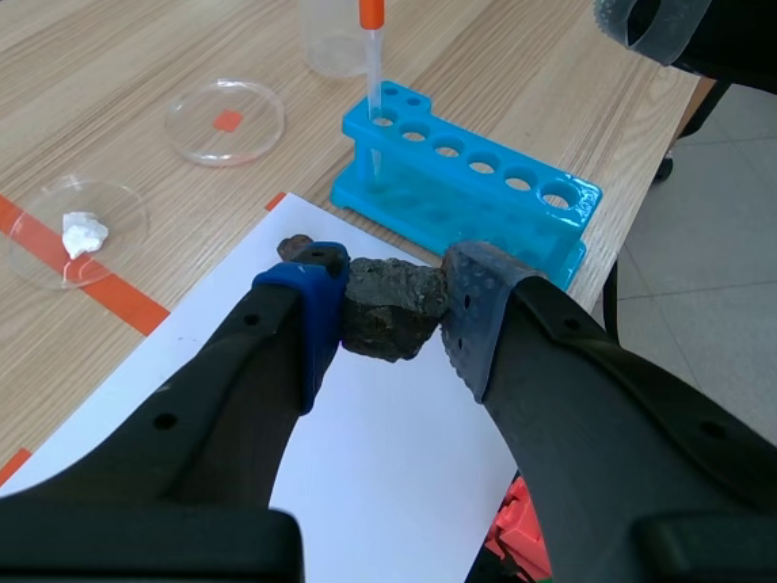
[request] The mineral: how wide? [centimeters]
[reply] The real-world width of the mineral is close to 2.5 centimeters.
